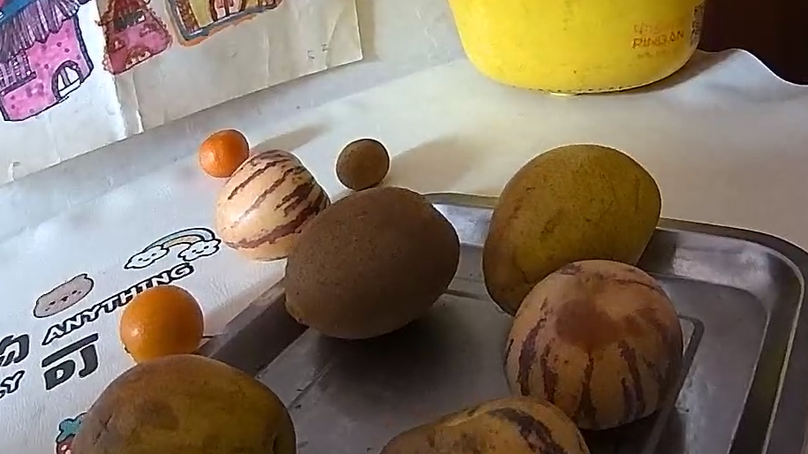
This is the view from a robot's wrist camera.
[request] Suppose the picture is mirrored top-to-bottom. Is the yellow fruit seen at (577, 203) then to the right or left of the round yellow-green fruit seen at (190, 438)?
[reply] Right
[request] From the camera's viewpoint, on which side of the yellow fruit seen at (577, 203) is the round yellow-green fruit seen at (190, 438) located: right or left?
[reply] Left
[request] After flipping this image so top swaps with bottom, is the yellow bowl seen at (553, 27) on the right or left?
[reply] Right
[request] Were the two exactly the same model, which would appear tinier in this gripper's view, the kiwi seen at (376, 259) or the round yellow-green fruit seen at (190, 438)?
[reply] The kiwi
